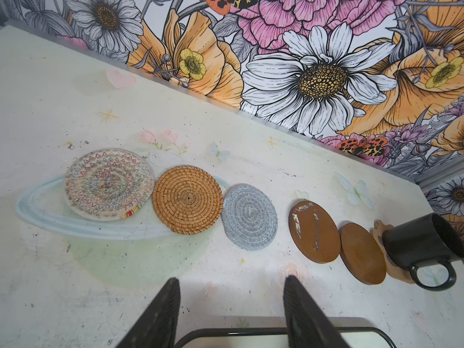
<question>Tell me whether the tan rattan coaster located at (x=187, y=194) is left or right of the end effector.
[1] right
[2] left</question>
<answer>2</answer>
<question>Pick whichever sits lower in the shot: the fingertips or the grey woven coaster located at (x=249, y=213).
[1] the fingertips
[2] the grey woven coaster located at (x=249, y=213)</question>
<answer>1</answer>
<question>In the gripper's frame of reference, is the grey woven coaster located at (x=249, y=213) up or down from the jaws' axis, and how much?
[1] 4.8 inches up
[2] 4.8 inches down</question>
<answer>2</answer>
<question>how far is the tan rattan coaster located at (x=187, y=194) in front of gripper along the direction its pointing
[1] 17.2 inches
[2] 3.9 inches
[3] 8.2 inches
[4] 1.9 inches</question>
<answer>3</answer>
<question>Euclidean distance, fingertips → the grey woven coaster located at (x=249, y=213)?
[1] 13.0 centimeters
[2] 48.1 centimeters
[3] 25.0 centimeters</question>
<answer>3</answer>
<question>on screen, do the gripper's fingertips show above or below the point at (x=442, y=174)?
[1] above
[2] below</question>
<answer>2</answer>
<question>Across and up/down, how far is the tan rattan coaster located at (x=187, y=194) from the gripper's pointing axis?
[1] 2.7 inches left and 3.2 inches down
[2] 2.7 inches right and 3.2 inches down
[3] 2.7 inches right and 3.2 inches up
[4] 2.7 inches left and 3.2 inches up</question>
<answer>1</answer>
